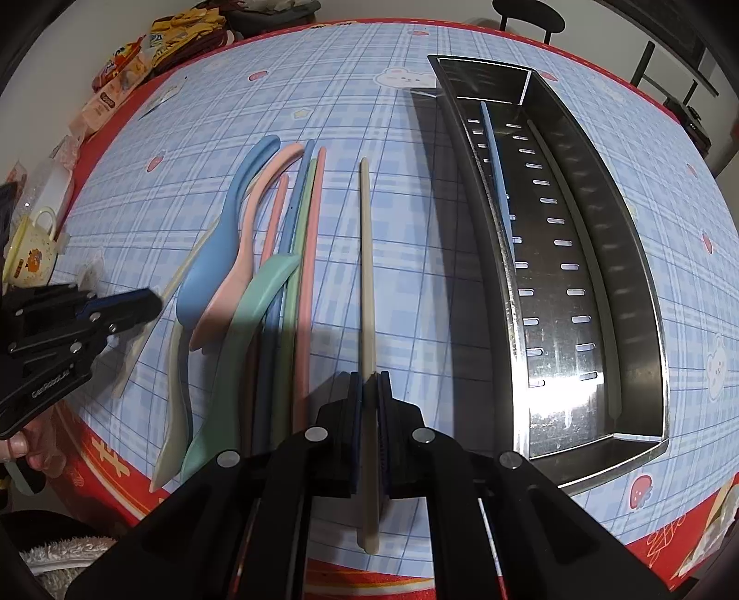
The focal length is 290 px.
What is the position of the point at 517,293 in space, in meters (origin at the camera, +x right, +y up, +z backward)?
(0.056, 0.005, -0.097)

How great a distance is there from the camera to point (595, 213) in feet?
0.42

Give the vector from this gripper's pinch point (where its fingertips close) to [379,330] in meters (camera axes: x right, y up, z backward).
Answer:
(0.005, 0.025, -0.010)

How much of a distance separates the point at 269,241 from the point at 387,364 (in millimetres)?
98

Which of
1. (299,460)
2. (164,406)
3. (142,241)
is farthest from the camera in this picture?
(142,241)

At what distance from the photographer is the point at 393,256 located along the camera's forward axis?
0.492 feet

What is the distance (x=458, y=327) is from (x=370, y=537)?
4.51 inches

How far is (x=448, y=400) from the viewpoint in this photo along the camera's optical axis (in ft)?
0.41

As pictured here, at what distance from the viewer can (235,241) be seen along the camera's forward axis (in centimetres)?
13.9

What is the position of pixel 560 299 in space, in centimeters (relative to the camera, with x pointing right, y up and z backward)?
(10.7, 0.4, -13.2)

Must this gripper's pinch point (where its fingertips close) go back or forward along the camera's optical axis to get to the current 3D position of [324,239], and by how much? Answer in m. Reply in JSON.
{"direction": "forward", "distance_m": 0.028}

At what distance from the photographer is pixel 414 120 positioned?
0.600 ft

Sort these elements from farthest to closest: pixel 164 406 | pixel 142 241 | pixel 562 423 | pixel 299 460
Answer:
pixel 142 241 → pixel 164 406 → pixel 562 423 → pixel 299 460

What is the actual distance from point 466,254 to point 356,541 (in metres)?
0.16

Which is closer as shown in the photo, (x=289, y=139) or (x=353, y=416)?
(x=353, y=416)

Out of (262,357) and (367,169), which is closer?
(262,357)

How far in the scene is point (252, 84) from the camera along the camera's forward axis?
23.6 centimetres

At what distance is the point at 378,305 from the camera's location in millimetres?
143

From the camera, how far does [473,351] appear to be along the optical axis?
131 mm

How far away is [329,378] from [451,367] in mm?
59

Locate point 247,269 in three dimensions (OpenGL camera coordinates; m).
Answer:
(-0.061, 0.019, -0.135)

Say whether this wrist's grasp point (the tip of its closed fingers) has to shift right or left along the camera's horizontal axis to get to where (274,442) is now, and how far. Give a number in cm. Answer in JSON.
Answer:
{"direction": "left", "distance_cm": 4.7}

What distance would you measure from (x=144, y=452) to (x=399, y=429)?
179mm

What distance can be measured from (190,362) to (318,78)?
28.4cm

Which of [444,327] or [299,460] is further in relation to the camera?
[444,327]

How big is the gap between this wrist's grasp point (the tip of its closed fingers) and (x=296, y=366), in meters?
0.04

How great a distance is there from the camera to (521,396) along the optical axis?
8.5cm
